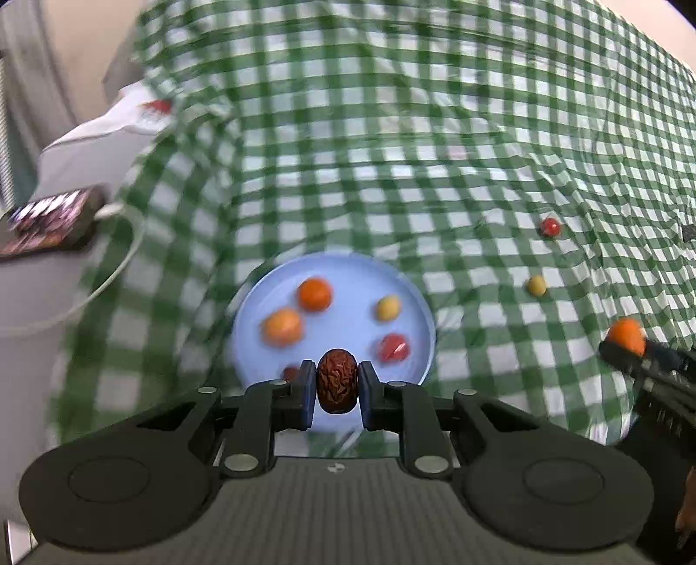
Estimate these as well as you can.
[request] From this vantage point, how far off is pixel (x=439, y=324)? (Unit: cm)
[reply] 34.8 cm
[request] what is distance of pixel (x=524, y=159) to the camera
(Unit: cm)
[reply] 51.6 cm
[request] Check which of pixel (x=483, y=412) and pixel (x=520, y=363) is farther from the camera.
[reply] Pixel (x=520, y=363)
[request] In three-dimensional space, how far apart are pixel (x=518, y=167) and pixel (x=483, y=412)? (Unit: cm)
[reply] 59.0 cm
